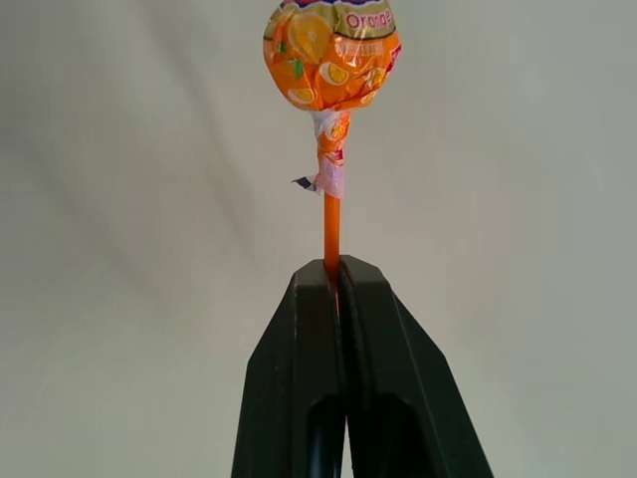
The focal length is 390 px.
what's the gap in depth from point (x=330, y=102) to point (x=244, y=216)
Roughly 4.7 cm
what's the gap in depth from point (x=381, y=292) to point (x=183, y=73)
Roughly 7.0 cm
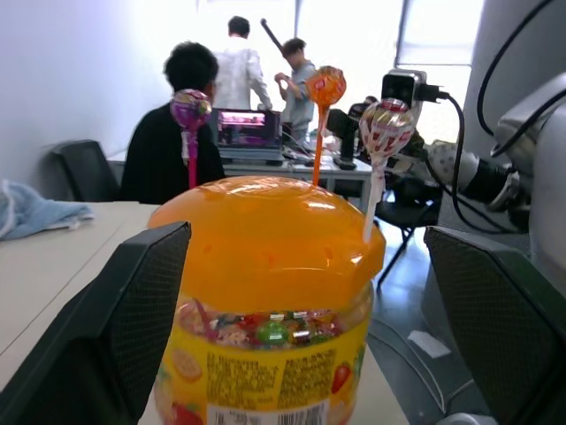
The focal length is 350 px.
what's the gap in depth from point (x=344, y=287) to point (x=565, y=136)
Roughly 14.0 cm
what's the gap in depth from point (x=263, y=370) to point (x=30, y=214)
Roughly 48.0 cm
